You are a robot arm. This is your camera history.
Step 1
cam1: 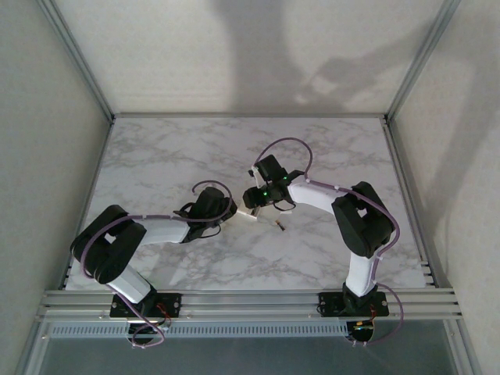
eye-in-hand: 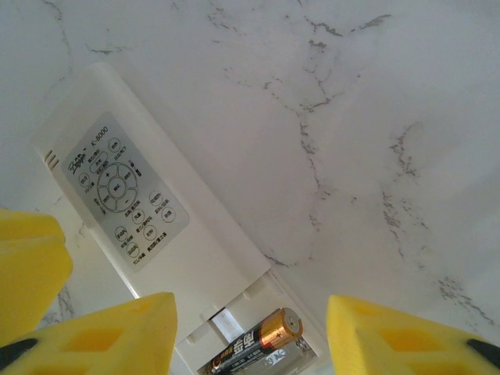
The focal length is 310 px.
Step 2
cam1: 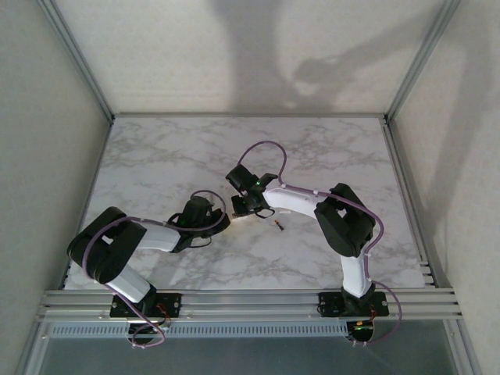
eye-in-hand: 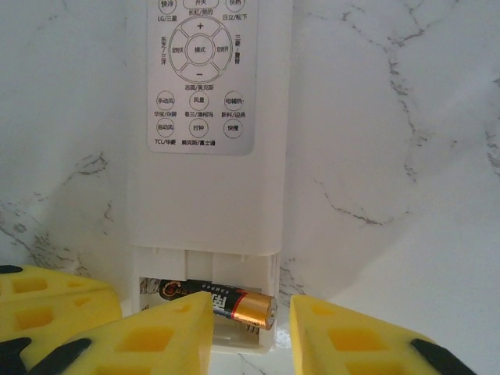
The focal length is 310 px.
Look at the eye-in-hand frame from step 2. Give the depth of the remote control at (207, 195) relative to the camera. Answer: 10.0 centimetres.
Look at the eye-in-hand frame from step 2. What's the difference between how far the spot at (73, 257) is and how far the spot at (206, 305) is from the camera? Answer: 4.7 centimetres.
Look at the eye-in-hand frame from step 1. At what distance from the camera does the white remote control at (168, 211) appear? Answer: 12.0 centimetres.
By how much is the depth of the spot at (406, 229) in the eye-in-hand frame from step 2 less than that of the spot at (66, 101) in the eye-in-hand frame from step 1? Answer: 2.7 centimetres.
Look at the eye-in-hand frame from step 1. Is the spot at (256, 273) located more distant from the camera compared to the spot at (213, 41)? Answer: Nope.
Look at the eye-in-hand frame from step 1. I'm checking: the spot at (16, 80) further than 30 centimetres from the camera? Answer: Nope.
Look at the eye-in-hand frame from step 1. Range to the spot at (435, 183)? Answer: 10.8 centimetres.
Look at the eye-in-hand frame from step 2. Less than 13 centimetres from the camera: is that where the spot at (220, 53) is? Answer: Yep.
